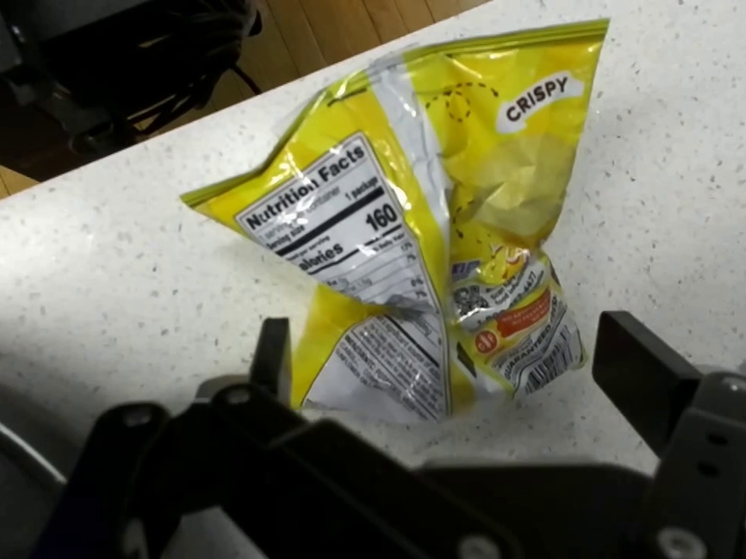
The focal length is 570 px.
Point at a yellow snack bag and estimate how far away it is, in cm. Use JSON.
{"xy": [402, 196], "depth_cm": 15.5}
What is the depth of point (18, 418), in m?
0.17
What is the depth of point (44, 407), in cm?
22.0
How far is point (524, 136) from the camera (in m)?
0.16
